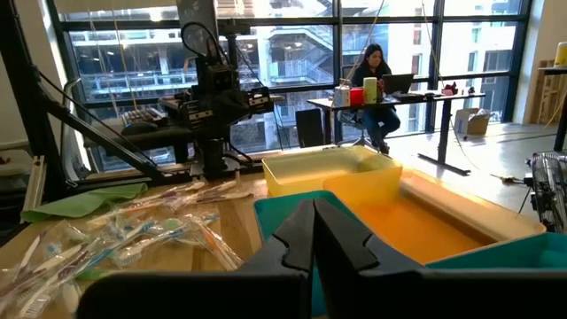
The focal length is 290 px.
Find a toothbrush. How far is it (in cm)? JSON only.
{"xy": [130, 255], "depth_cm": 39.9}
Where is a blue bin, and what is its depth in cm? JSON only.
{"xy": [275, 208], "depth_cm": 44.7}
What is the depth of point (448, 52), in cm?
417.7
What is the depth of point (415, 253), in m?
0.40
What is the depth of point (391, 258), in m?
0.06
